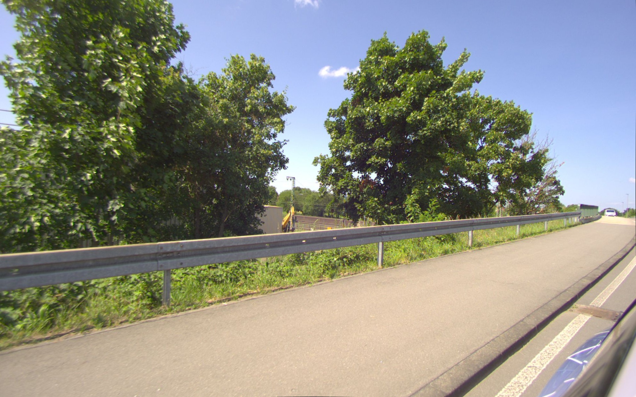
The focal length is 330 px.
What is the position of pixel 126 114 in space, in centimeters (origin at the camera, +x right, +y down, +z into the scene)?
(-296, -122, 520)

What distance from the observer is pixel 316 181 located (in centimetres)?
1723

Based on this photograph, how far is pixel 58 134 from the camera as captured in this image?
17.1 feet

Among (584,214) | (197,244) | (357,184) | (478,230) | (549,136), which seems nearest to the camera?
(197,244)

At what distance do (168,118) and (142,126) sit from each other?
0.58 metres

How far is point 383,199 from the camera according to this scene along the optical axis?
18060 mm

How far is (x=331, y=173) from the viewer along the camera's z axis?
17230 mm

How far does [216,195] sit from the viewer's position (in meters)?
9.20

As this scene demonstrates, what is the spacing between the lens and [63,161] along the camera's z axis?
217 inches

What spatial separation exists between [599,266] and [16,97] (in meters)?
11.4

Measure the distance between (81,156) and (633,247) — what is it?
47.4 ft

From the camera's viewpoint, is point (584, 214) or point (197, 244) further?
point (584, 214)

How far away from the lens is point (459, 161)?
20079mm

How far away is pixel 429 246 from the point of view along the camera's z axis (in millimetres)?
8226

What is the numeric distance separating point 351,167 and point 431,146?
4.04 metres

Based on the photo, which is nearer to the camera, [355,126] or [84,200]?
[84,200]

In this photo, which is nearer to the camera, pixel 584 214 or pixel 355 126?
pixel 355 126

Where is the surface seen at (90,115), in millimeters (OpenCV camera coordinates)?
(-3941, -1336, 5801)

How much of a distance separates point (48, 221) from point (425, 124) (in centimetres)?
1249

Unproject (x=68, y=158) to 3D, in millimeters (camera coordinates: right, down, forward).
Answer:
(-4198, -598, 5633)

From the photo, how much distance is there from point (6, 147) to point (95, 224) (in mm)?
1961

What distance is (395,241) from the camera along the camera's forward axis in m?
7.94

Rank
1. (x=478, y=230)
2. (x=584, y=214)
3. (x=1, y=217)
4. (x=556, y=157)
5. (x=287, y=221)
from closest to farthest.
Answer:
1. (x=1, y=217)
2. (x=478, y=230)
3. (x=584, y=214)
4. (x=556, y=157)
5. (x=287, y=221)
